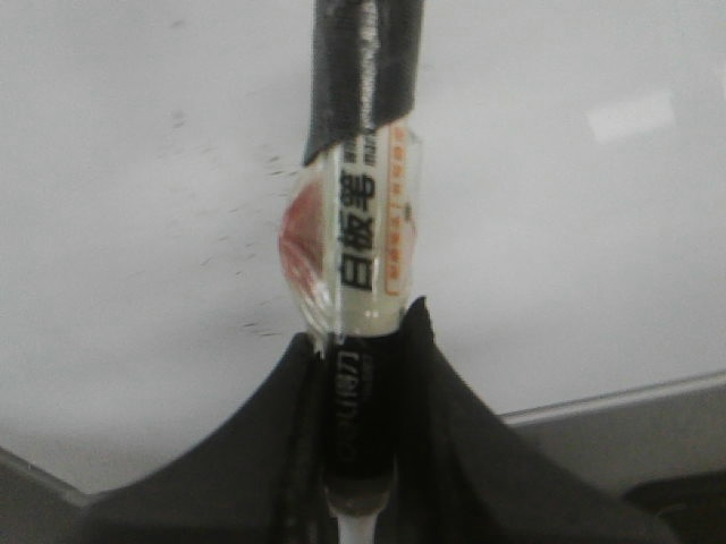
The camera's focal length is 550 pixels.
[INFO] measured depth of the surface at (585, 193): 0.255 meters
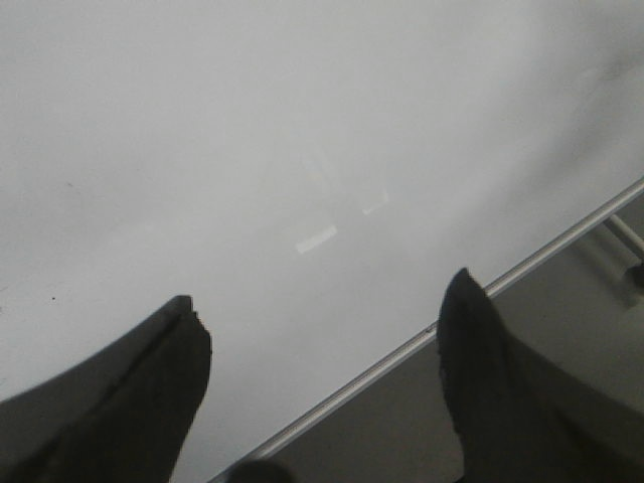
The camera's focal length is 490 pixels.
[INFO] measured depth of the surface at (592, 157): 0.446 meters
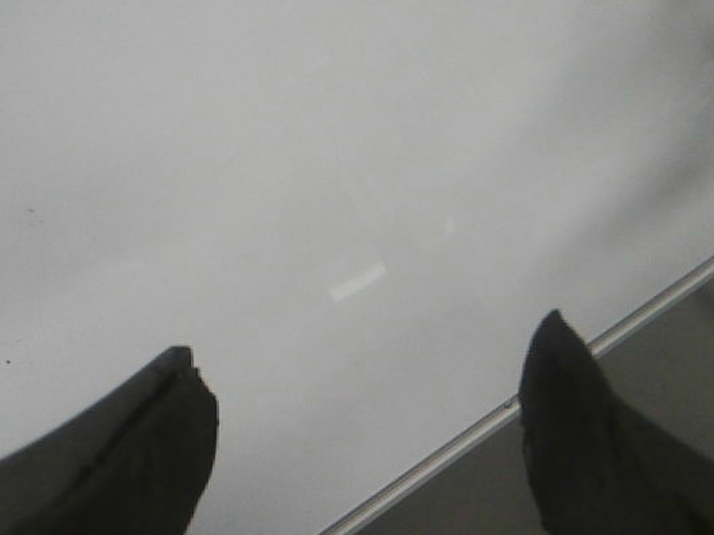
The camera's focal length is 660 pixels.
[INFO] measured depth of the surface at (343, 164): 0.321 meters
